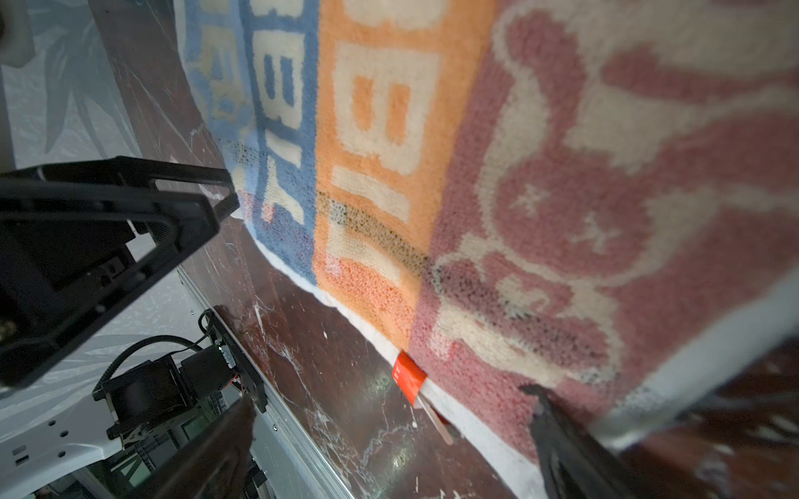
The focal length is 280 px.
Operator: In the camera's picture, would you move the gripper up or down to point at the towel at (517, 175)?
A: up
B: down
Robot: A
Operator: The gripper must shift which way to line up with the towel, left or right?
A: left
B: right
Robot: B
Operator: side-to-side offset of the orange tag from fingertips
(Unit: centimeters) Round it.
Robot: Right: 1 cm.
